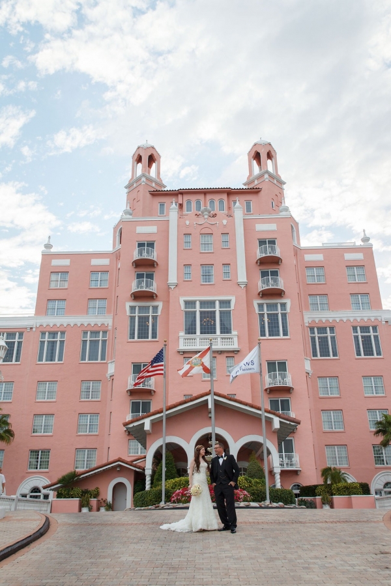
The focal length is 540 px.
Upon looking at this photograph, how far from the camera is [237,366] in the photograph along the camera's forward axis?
26141mm

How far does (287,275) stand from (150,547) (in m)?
30.6

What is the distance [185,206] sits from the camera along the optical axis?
1966 inches

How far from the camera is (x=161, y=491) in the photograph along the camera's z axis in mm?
25125

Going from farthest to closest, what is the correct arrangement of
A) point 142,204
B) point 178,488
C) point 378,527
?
point 142,204
point 178,488
point 378,527

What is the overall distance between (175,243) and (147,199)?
11167 mm

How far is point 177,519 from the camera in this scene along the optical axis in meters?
16.4

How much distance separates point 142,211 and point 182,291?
517 inches

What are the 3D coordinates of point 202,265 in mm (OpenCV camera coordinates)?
(516, -2089, 40594)

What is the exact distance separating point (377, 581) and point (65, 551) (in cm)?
654

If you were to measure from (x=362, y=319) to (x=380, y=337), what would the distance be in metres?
1.98

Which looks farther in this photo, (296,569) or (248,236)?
(248,236)

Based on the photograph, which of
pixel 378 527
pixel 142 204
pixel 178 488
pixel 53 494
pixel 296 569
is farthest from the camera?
pixel 142 204

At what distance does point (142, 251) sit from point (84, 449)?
1555 cm

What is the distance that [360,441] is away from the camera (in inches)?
1569

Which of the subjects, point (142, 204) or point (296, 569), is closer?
point (296, 569)

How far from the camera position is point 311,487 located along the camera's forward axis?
3102 cm

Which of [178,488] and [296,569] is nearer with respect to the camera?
[296,569]

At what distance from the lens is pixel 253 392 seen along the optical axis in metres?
36.6

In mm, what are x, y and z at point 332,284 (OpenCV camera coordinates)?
(11637, -746, 45656)

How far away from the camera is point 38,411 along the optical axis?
41.0 m

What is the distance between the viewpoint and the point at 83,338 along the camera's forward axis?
43312mm

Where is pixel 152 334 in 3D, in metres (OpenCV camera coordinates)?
(-3.11, 3.01, 39.16)
